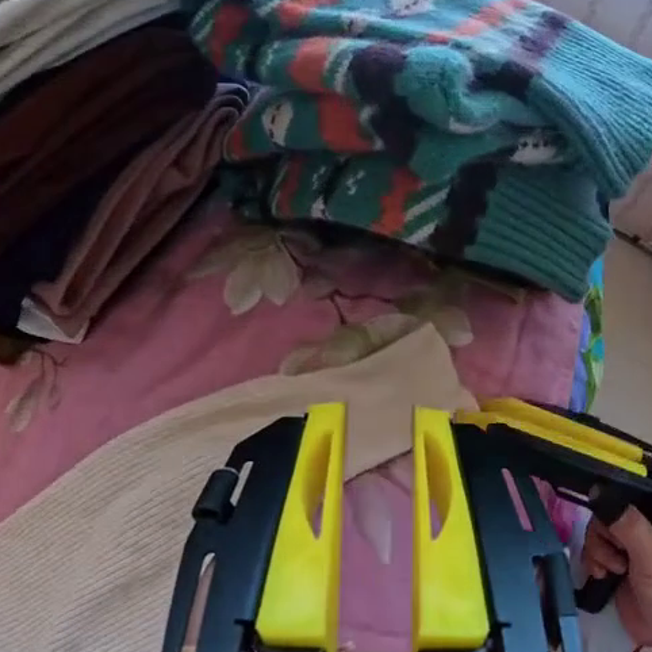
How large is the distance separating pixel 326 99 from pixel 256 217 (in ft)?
0.458

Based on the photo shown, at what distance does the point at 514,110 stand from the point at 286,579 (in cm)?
20.6

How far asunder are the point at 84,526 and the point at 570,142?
368 mm

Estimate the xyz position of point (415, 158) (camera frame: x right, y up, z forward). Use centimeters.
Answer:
(4.3, 8.7, 18.6)

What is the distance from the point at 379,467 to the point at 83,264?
9.95 inches

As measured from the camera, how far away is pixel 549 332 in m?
0.265

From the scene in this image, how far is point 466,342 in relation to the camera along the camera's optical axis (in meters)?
0.262

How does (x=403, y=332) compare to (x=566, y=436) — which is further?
(x=403, y=332)

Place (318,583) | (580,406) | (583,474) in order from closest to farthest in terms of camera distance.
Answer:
(318,583) < (583,474) < (580,406)

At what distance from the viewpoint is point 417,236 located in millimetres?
210

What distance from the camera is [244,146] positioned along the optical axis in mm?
270

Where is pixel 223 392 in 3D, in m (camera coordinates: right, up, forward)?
(-0.069, -0.043, 0.249)

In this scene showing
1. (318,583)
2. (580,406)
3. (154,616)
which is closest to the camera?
(318,583)

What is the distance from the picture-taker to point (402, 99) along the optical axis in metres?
0.161

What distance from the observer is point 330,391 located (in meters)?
0.251

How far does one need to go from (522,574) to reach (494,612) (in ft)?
0.035

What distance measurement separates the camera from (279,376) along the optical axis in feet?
0.844

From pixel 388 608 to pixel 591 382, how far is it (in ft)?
0.817

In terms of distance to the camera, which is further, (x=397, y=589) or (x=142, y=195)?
(x=142, y=195)

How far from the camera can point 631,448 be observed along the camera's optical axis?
0.146m

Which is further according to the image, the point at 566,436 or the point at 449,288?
the point at 449,288

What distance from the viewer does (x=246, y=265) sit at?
0.305 meters

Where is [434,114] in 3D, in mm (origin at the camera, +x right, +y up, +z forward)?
(45, 97, 155)
